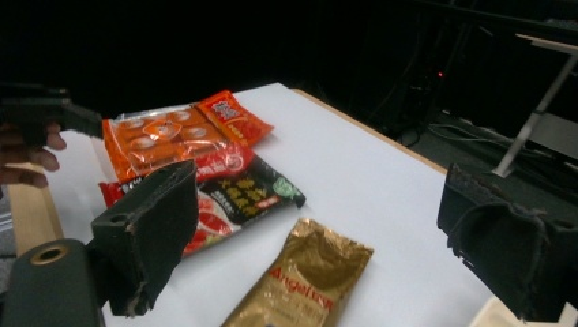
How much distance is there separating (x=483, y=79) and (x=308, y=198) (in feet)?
6.55

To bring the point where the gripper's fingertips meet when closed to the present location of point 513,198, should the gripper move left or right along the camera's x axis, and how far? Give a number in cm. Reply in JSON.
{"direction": "right", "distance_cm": 4.4}

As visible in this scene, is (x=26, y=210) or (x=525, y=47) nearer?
(x=26, y=210)

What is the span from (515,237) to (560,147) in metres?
1.77

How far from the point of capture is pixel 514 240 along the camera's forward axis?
6.7 centimetres

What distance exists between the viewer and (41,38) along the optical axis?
887 mm

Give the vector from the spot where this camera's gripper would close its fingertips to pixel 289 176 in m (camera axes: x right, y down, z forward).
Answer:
(-0.007, 0.014, 0.336)

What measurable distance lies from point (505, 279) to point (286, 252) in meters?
0.25

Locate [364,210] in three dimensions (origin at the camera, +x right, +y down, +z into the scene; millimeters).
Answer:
(105, 65, 406)

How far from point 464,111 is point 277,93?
1.85 m

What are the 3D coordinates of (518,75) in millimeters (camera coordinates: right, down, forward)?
(1367, -518, 1743)

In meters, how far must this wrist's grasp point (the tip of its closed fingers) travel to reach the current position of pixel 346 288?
0.21

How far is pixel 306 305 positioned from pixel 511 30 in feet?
3.47

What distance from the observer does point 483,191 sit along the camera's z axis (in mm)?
75

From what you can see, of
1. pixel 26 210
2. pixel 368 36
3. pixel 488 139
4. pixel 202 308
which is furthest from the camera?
pixel 488 139

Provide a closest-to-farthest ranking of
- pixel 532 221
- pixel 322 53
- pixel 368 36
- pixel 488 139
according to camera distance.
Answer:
pixel 532 221
pixel 368 36
pixel 322 53
pixel 488 139

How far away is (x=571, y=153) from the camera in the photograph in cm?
133.7

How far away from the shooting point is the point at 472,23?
3.185 ft

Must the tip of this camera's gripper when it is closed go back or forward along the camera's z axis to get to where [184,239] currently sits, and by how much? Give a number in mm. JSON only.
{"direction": "back", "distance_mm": 30}

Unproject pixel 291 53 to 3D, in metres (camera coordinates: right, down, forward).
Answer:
(0.015, -0.603, 1.634)

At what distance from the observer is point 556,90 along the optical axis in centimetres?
128.4

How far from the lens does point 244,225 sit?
33.9 centimetres

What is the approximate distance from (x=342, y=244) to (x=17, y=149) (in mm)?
345

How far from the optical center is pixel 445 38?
1.84 m

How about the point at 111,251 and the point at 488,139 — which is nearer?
the point at 111,251

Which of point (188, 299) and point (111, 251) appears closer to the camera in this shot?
point (111, 251)

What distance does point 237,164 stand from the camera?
0.44 meters
